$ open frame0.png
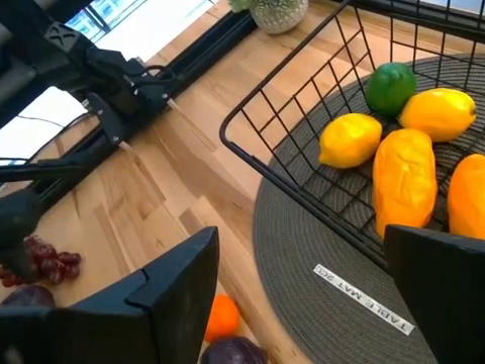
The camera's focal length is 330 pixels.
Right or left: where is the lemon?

right

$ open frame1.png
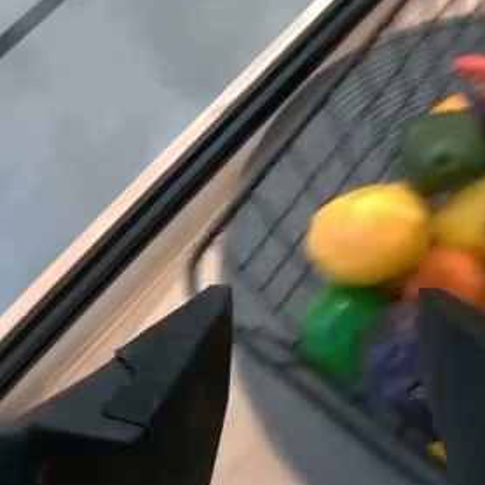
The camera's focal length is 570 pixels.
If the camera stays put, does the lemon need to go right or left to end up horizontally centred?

left

